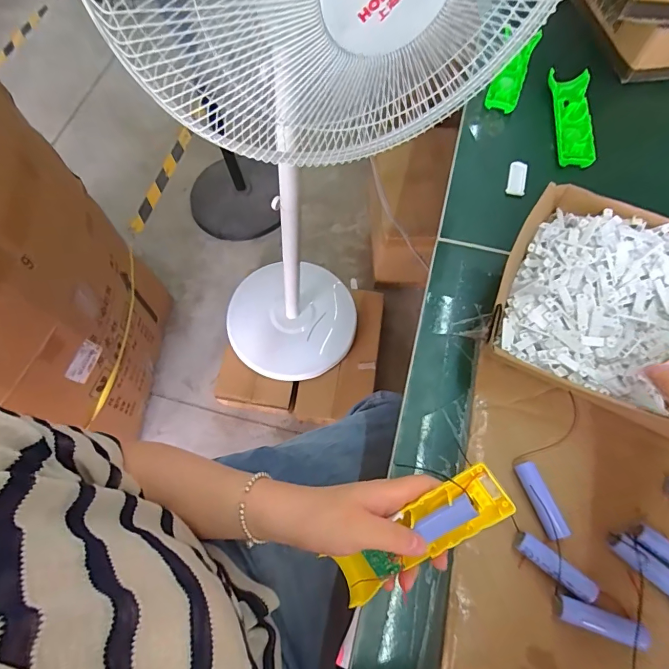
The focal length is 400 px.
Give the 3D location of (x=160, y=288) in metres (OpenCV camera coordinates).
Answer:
(-0.536, -0.141, 1.229)

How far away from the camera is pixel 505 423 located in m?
0.41

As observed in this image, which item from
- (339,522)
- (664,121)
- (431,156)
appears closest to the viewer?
(339,522)

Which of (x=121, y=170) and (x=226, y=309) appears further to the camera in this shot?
(x=121, y=170)

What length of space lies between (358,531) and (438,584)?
0.12 meters

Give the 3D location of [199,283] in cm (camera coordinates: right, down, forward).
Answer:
(-45.3, -17.1, 134.2)

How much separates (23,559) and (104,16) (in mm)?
353

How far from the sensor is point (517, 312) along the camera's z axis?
42.4 centimetres

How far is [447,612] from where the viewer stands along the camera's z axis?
0.35m

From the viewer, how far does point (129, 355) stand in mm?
950

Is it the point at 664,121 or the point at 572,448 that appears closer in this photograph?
the point at 572,448

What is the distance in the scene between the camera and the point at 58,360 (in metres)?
0.71

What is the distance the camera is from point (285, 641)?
1.285ft

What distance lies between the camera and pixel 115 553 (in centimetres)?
25.3

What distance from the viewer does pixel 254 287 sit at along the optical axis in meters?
1.18

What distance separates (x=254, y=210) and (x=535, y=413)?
1135 millimetres

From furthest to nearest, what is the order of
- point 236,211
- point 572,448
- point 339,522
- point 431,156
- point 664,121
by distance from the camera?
1. point 236,211
2. point 431,156
3. point 664,121
4. point 572,448
5. point 339,522

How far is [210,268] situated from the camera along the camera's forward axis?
52.57 inches

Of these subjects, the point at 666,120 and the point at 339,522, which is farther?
the point at 666,120

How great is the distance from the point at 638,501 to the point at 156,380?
113.7 centimetres

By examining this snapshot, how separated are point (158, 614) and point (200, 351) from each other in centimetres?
99.9

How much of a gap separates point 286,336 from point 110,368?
0.44 m

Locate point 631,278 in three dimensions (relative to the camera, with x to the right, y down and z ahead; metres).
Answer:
(0.302, -0.057, 0.420)
